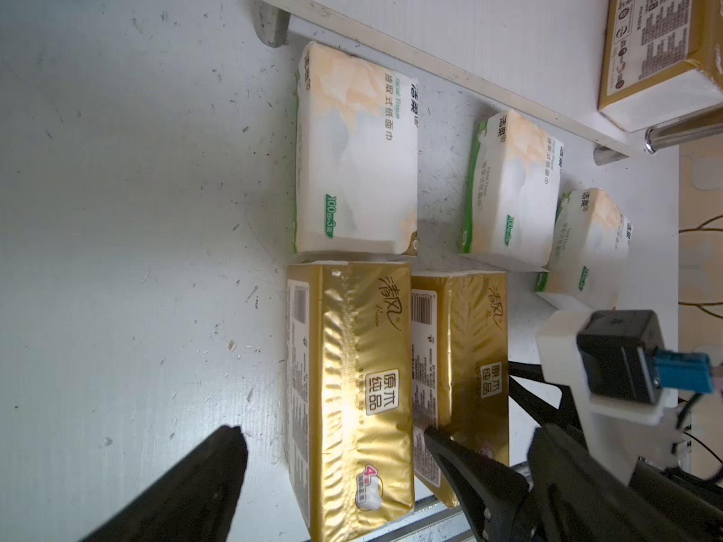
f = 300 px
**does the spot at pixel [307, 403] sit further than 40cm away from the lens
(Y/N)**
N

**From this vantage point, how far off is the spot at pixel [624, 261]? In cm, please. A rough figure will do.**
35cm

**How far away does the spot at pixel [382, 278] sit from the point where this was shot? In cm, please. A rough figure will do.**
19cm

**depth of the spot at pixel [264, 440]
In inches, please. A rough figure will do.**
10in

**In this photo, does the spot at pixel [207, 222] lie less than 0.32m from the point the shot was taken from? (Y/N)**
Y

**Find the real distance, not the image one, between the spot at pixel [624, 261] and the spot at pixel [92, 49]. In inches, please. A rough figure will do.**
21in

